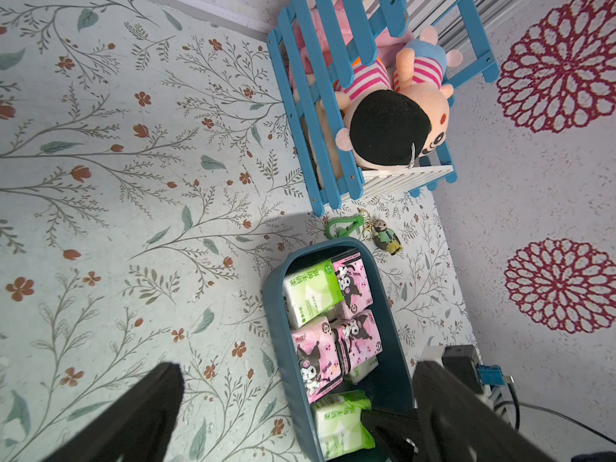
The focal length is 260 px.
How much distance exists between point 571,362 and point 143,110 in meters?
0.846

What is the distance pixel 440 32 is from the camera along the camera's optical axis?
0.586 metres

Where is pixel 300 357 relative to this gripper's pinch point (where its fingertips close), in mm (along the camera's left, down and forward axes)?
(7, 77, 182)

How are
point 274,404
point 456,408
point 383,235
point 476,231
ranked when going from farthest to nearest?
point 476,231, point 383,235, point 274,404, point 456,408

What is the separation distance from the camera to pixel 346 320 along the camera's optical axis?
0.330 metres

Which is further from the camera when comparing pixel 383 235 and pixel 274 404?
pixel 383 235

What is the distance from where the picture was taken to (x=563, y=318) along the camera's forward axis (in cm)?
52.7

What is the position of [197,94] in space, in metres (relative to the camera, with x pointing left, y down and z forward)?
(0.150, -0.173, 0.347)

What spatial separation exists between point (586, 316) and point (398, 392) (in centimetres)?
43.1

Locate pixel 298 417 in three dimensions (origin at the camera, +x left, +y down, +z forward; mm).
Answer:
(10, 188, 279)

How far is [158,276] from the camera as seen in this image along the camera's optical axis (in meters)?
0.271

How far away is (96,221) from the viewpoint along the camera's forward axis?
252 millimetres

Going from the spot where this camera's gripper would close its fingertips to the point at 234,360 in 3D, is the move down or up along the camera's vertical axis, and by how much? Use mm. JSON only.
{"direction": "down", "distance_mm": 89}

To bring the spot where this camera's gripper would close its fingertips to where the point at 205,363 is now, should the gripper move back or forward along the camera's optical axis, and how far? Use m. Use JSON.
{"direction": "forward", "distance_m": 0.181}

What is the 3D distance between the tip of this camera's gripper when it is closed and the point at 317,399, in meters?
0.228

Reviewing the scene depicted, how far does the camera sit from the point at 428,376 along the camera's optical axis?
84mm

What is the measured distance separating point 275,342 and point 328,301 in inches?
3.07

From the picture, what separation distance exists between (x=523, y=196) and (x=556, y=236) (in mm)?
95

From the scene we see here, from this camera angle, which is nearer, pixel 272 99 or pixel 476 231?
pixel 272 99

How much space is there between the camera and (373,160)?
33.9cm

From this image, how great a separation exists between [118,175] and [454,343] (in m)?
0.655

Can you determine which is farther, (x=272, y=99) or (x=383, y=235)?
(x=383, y=235)

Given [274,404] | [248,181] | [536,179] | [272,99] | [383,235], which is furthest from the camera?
[536,179]

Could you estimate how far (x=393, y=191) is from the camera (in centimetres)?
52.7

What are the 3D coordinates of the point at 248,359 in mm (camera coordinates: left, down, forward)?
(70, 142, 305)

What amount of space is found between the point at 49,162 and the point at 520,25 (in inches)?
32.19

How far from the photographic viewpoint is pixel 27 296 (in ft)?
0.697
